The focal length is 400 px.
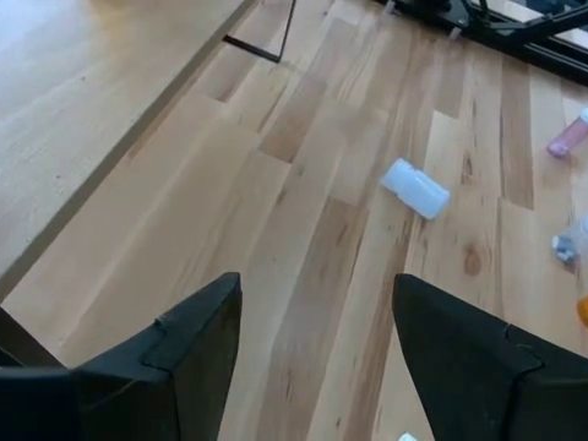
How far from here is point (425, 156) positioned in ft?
1.467

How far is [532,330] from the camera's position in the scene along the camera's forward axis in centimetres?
35.7

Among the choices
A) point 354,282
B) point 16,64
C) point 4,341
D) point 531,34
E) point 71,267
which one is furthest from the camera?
point 531,34

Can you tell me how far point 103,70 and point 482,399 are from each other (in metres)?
0.219

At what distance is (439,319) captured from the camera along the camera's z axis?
8.0 cm

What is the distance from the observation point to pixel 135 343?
0.216ft

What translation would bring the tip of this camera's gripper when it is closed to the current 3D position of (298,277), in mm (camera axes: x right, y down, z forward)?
(-5, 28, 224)

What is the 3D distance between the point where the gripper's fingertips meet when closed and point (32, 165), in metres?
0.141

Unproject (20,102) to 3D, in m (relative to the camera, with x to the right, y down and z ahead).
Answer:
(-0.128, -0.055, 0.183)

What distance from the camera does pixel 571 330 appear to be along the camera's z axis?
36.6 centimetres

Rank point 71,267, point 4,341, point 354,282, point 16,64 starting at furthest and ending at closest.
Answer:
point 354,282
point 71,267
point 16,64
point 4,341

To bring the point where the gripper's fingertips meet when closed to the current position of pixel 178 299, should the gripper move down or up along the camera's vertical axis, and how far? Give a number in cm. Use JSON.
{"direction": "down", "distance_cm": 4.0}

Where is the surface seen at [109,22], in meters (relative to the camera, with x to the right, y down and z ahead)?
(-0.105, -0.113, 0.224)

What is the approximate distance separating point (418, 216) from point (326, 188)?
97 millimetres

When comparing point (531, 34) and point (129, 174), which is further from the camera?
point (531, 34)

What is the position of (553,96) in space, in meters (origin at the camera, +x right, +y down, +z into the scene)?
(0.375, -0.180, 0.575)

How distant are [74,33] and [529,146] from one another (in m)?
0.506

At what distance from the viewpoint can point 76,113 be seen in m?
0.187

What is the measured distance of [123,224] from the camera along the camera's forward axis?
12.72 inches

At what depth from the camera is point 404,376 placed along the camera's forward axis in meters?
0.309

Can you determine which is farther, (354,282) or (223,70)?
(223,70)

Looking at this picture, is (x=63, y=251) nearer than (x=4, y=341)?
No

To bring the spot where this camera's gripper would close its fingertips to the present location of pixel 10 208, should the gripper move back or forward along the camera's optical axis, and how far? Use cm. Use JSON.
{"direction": "forward", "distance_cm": 4.7}

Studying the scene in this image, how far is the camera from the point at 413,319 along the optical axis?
9.2 centimetres

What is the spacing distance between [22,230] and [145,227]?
0.572ft

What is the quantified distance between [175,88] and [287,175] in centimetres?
18.2

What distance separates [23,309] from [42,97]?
16.3 cm
